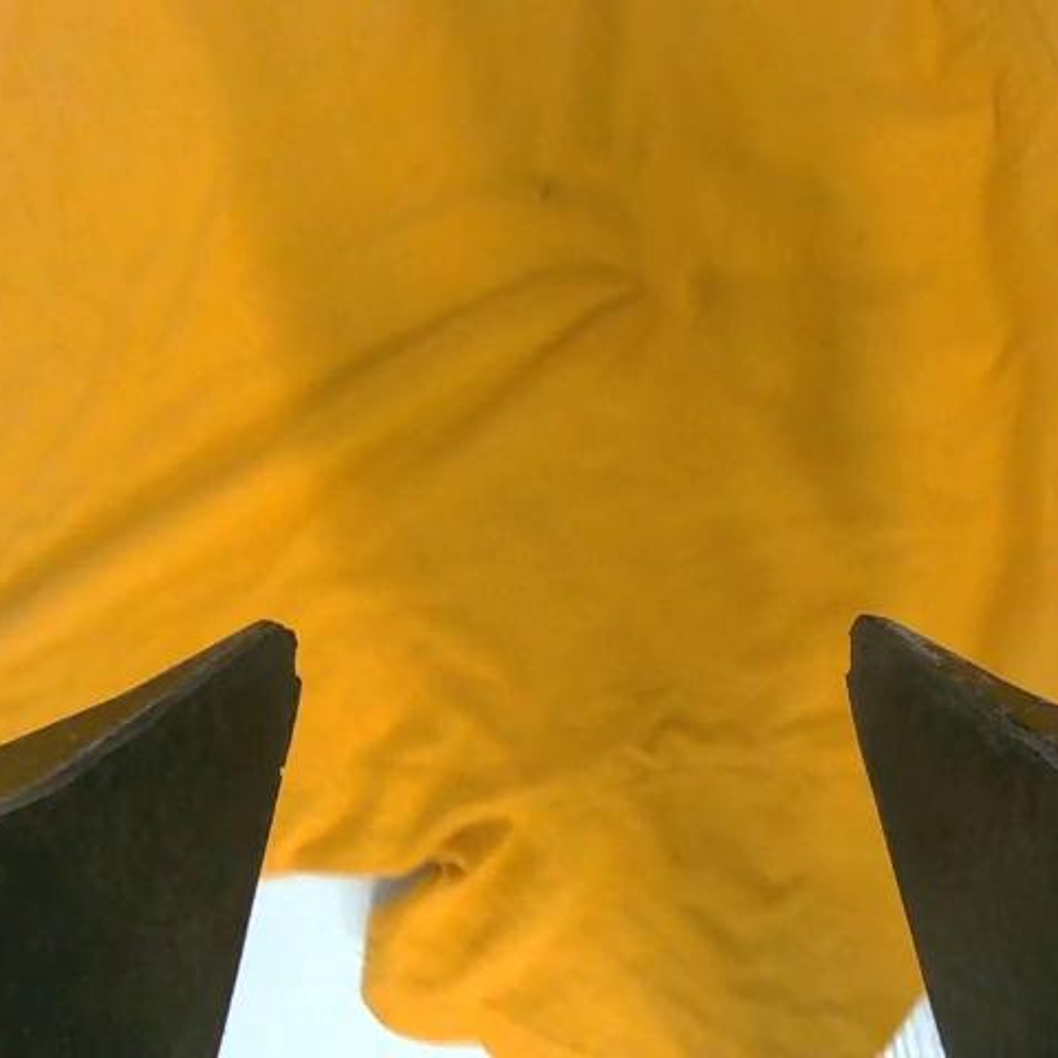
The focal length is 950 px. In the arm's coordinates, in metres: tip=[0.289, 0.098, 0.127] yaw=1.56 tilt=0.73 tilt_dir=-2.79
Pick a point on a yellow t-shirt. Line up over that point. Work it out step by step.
Yellow t-shirt: at (514, 331)
Going straight down, the gripper lands at: (700, 514)
Gap right in the image: about -0.052 m
Gap up in the image: about 0.047 m
Image right, in the arm's axes = (cos(yaw), sin(yaw)) = (cos(1.56), sin(1.56)) = (0.011, 1.000)
Image up, in the arm's axes = (-sin(yaw), cos(yaw)) = (-1.000, 0.011)
Move = gap right * image right + gap up * image up = -0.052 * (0.011, 1.000) + 0.047 * (-1.000, 0.011) = (-0.048, -0.051) m
New position = tip + move = (0.289, 0.098) + (-0.048, -0.051) = (0.241, 0.047) m
Length of the move = sqrt((-0.048)^2 + (-0.051)^2) = 0.070 m
Lined up before the move (within 0.02 m)? 0.070 >= 0.02, so no
